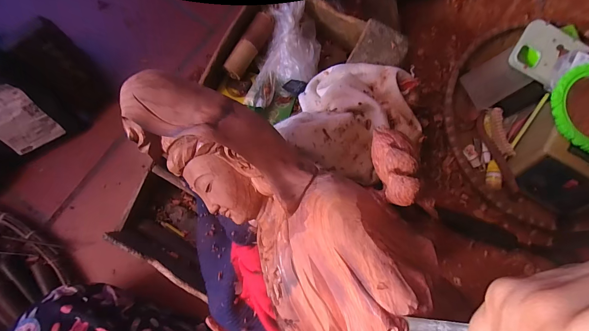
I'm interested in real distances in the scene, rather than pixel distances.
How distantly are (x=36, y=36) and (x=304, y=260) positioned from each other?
0.428 metres

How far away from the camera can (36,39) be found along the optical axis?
0.358m

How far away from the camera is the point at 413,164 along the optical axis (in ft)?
0.589

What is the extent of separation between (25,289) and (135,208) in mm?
198

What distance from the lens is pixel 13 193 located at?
0.442 m

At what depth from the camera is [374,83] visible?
0.339m

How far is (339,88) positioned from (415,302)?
22.8 cm

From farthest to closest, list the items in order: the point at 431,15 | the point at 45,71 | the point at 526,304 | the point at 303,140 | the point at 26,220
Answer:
the point at 431,15, the point at 26,220, the point at 45,71, the point at 303,140, the point at 526,304

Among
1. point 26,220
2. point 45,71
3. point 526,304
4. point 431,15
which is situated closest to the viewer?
point 526,304

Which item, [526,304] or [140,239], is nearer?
[526,304]

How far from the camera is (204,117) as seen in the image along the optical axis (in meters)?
0.193

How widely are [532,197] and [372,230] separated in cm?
43.0

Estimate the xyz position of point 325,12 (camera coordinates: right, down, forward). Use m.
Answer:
(0.041, -0.201, 0.399)

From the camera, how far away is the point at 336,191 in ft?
0.594

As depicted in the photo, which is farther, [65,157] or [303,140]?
[65,157]

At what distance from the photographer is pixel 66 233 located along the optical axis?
43.2 cm

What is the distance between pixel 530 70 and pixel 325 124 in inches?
15.36

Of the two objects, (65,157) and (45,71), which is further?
(65,157)

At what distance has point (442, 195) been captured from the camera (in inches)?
18.81

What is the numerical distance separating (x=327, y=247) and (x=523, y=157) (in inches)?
16.82

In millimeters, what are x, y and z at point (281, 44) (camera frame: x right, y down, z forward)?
(-18, -159, 397)

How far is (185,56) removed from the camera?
0.500 metres

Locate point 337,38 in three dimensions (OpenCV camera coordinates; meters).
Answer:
(0.062, -0.185, 0.441)
